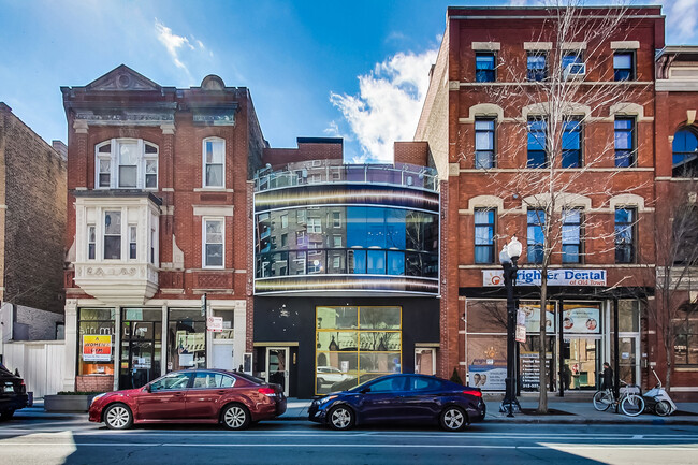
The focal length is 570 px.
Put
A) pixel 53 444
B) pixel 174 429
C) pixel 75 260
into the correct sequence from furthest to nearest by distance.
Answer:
1. pixel 75 260
2. pixel 174 429
3. pixel 53 444

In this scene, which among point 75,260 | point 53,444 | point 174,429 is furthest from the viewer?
point 75,260

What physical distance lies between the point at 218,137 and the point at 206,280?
215 inches

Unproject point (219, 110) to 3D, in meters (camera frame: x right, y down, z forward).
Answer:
(-4.90, -4.64, 21.72)

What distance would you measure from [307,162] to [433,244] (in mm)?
5534

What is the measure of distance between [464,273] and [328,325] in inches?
211

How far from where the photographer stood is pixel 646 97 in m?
21.1

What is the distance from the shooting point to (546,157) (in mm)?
21484

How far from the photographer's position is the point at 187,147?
71.7 ft

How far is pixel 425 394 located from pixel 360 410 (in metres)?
1.59

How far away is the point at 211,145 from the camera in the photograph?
22016 mm

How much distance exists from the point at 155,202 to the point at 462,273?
1152 centimetres

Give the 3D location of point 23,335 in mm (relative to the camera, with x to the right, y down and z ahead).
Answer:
(-12528, 3963, 22047)

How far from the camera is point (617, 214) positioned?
21109 mm

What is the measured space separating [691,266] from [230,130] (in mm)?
17194

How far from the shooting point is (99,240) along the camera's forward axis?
800 inches

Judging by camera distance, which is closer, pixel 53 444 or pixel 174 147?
pixel 53 444

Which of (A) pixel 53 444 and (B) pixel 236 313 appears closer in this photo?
(A) pixel 53 444

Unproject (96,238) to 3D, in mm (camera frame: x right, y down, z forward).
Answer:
(-8970, 229, 20344)

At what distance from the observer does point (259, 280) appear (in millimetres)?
21000

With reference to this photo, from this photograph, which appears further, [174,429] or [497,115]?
[497,115]

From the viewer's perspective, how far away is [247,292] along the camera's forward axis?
69.6 ft

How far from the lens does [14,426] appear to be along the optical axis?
46.9 feet
